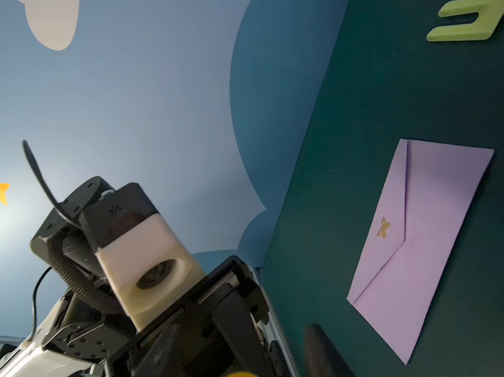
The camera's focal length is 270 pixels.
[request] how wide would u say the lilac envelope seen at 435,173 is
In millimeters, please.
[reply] about 100 mm
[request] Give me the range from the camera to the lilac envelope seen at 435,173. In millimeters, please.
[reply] about 301 mm
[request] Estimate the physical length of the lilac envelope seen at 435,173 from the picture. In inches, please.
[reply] about 8.6 in
